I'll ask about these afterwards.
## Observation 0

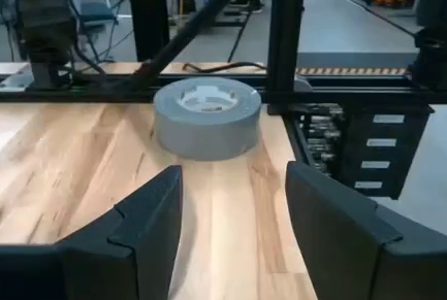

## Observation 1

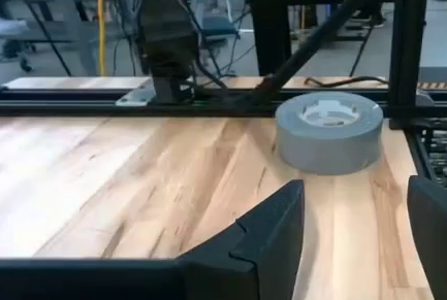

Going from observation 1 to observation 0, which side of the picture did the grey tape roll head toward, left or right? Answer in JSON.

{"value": "left"}

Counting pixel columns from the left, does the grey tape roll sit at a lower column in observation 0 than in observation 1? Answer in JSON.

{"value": "yes"}

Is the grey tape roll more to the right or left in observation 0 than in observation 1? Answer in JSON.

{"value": "left"}

